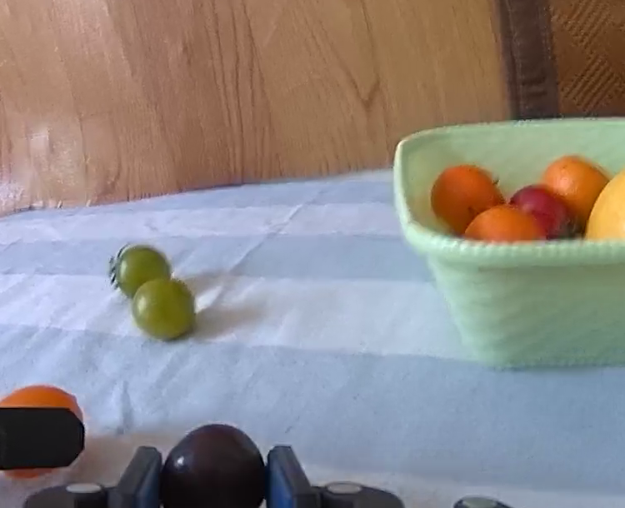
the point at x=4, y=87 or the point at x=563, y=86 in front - The point at x=563, y=86
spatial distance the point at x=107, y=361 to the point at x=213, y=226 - 169 mm
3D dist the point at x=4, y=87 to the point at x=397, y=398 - 498 mm
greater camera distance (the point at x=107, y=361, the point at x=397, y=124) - The point at x=397, y=124
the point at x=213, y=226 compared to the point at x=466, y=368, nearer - The point at x=466, y=368
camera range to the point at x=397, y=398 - 205 mm
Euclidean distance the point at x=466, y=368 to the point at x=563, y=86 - 265 mm
